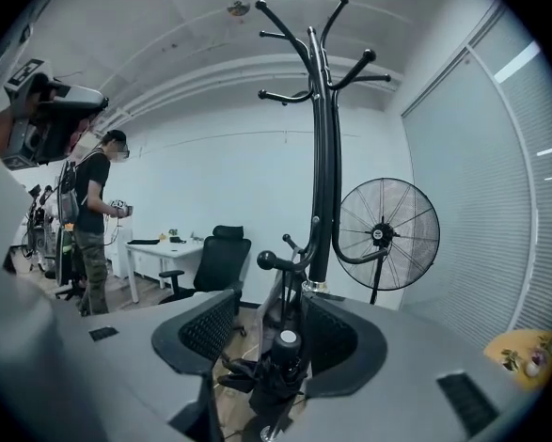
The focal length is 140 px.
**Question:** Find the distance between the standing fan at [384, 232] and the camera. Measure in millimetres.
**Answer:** 850 millimetres.

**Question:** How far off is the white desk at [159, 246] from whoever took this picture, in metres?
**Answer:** 1.193 metres.

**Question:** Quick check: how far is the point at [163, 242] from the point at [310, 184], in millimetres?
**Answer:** 1847 millimetres.

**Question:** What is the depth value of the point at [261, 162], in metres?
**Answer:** 1.516 metres.

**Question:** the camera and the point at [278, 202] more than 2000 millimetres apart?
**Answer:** No.

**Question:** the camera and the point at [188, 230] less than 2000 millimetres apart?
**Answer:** Yes.

